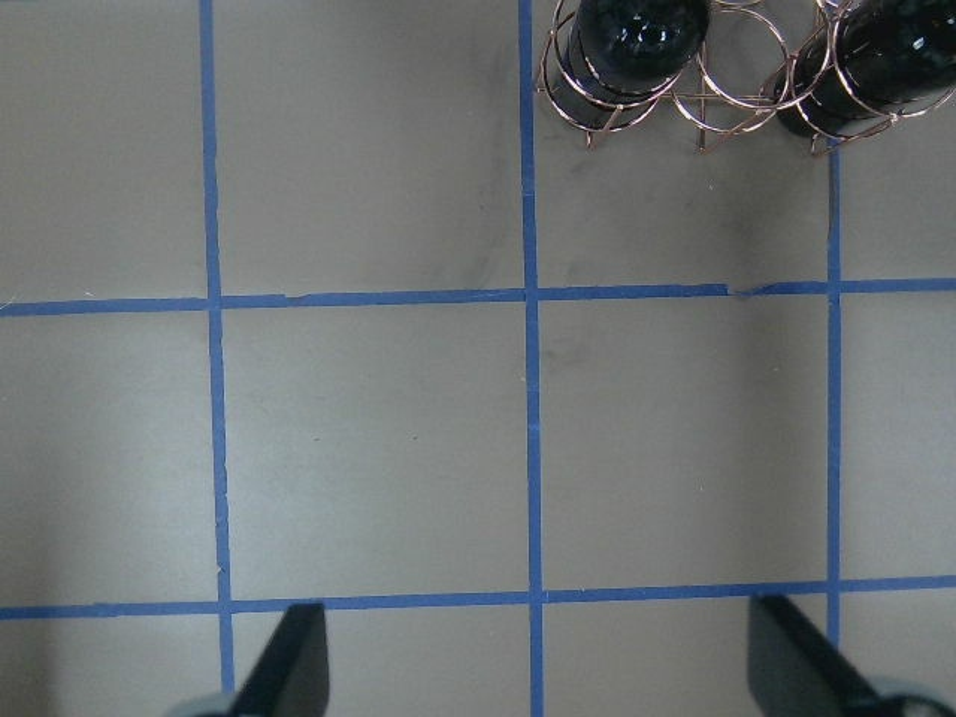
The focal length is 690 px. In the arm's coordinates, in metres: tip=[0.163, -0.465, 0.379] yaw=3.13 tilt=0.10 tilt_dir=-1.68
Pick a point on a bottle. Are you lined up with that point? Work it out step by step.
Bottle: pixel (894, 44)
Going straight down, the gripper lands at: (494, 437)
Error right in the image ≈ 0.220 m
Error up in the image ≈ 0.232 m
Image right, in the arm's axes = (cos(yaw), sin(yaw)) = (cos(3.13), sin(3.13)) = (-1.000, 0.012)
Image up, in the arm's axes = (-sin(yaw), cos(yaw)) = (-0.012, -1.000)
Move = error right × image right + error up × image up = 0.220 × (-1.000, 0.012) + 0.232 × (-0.012, -1.000) = (-0.223, -0.229) m
Goal = tip + move = (0.163, -0.465) + (-0.223, -0.229) = (-0.060, -0.694) m
Length of the move = √((-0.223)² + (-0.229)²) = 0.320 m
Lined up (within 0.02 m)? 0.320 ≥ 0.02, so no
